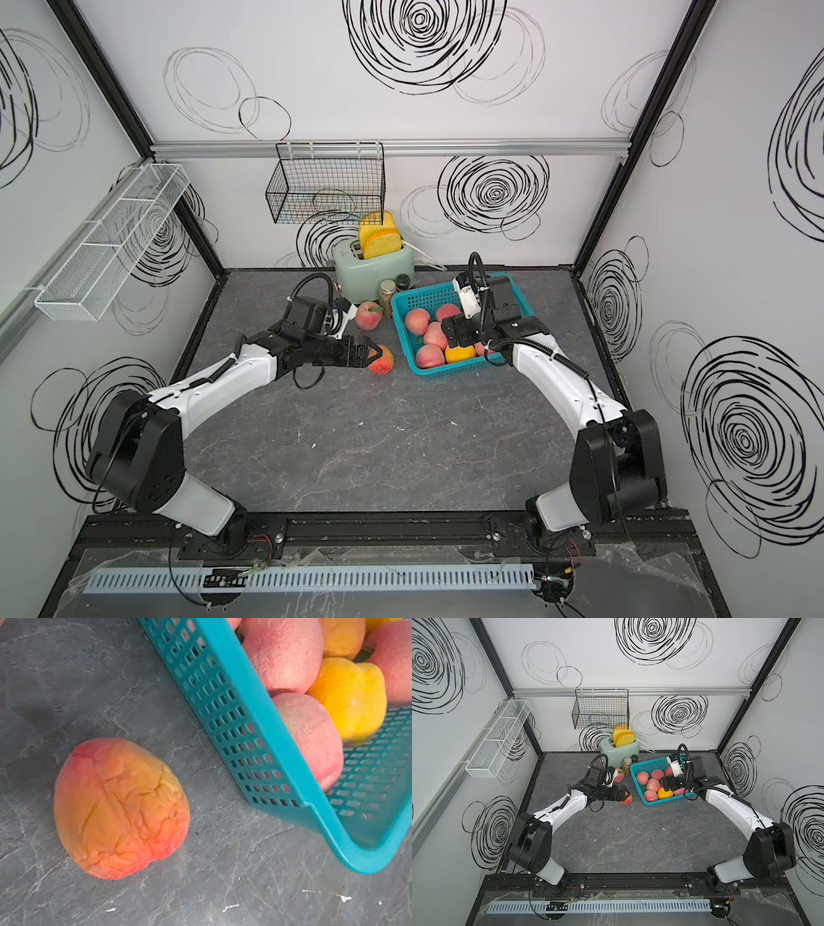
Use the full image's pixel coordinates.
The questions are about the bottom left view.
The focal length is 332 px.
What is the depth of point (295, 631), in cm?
22.9
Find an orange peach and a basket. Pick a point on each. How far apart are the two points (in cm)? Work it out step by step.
Orange peach: pixel (120, 807), depth ≈ 15.9 cm
Basket: pixel (361, 853), depth ≈ 18.2 cm
Gap across the image ≈ 12.9 cm
Depth gap = 18.2 - 15.9 = 2.3 cm
Straight-line distance = sqrt(gap across the image^2 + depth gap^2) = sqrt(12.9^2 + 2.3^2) = 13.1 cm
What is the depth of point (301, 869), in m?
0.299
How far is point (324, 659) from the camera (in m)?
0.274
